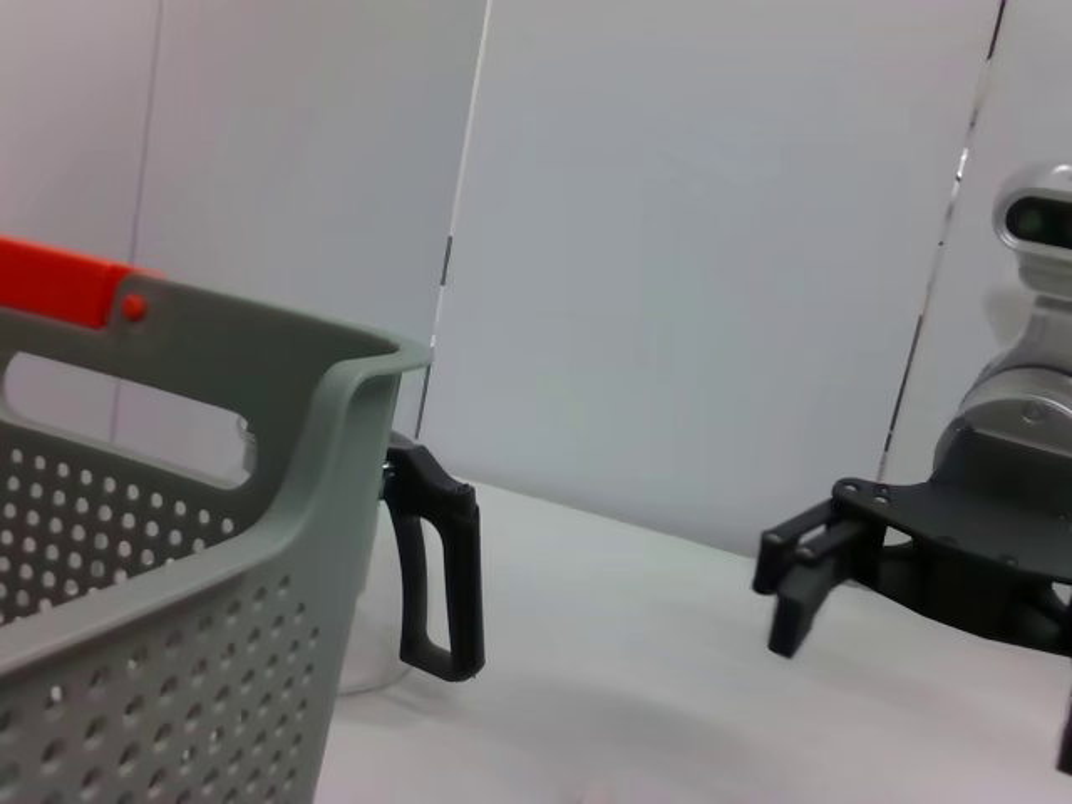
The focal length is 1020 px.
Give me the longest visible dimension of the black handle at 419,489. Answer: About 10.4 cm
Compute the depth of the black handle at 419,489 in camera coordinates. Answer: About 46.0 cm
